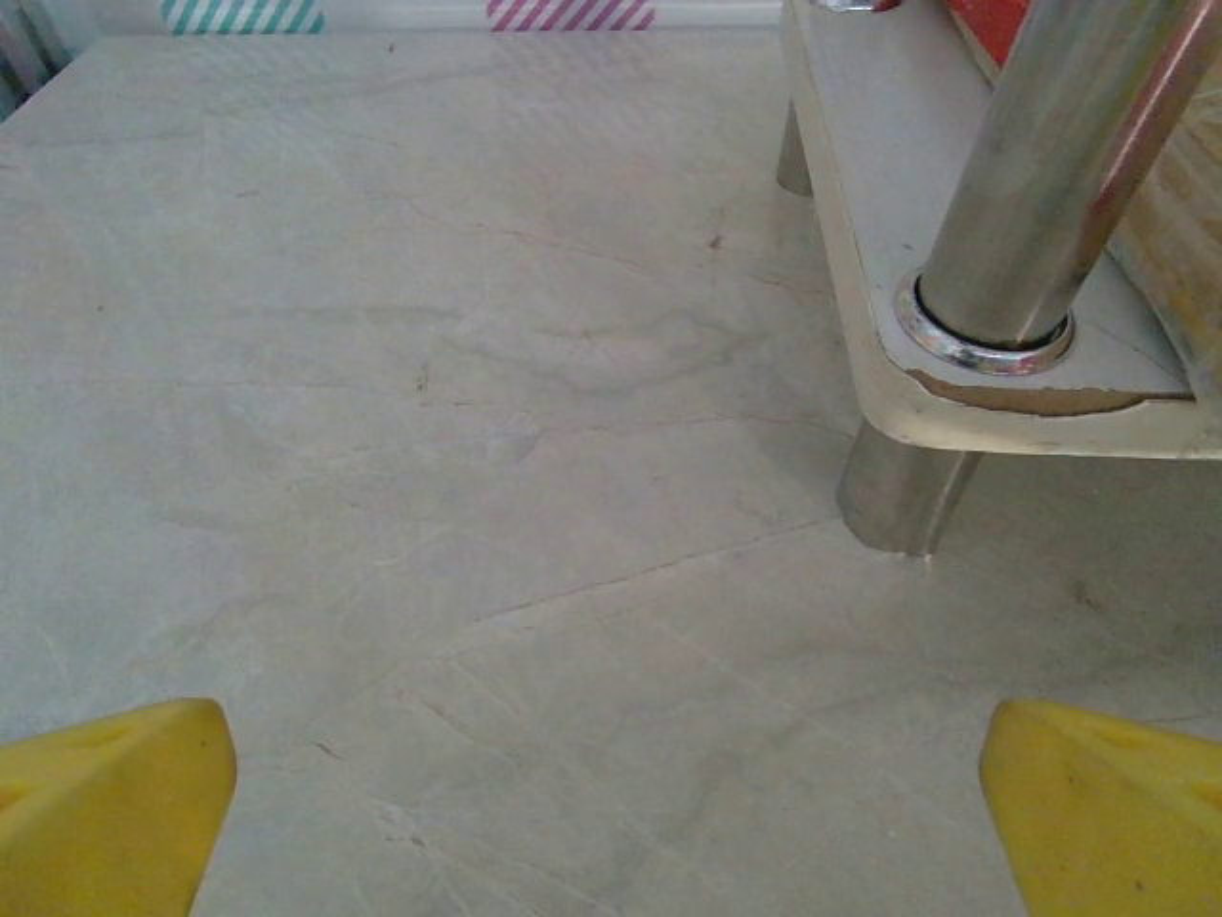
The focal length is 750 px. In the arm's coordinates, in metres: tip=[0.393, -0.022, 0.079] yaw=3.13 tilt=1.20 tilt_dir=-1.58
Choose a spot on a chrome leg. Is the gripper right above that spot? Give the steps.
Chrome leg: at (1020, 190)
Where the gripper would land: (606, 872)
Gap right in the image ≈ 0.062 m
Gap up in the image ≈ 0.067 m
Image right, in the arm's axes = (cos(yaw), sin(yaw)) = (cos(3.13), sin(3.13)) = (-1.000, 0.012)
Image up, in the arm's axes = (-sin(yaw), cos(yaw)) = (-0.012, -1.000)
Move = gap right * image right + gap up * image up = 0.062 * (-1.000, 0.012) + 0.067 * (-0.012, -1.000) = (-0.063, -0.066) m
Goal = tip + move = (0.393, -0.022) + (-0.063, -0.066) = (0.330, -0.088) m
Length of the move = sqrt((-0.063)^2 + (-0.066)^2) = 0.091 m
Lined up (within 0.02 m)? 0.091 >= 0.02, so no
